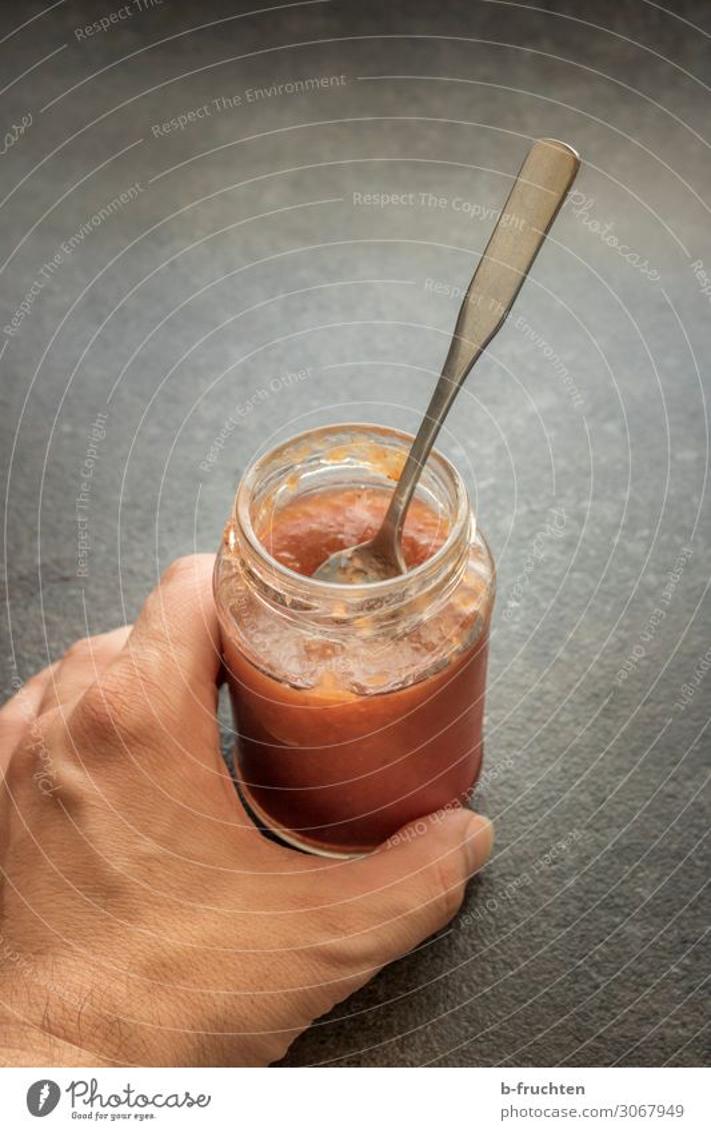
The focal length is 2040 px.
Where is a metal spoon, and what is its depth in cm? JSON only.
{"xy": [470, 342], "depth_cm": 50.4}
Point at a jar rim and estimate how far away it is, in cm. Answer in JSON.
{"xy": [356, 587], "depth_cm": 50.4}
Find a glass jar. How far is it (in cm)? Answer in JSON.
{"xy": [351, 653], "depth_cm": 52.7}
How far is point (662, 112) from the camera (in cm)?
76.9
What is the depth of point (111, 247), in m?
0.754
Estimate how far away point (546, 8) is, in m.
0.790
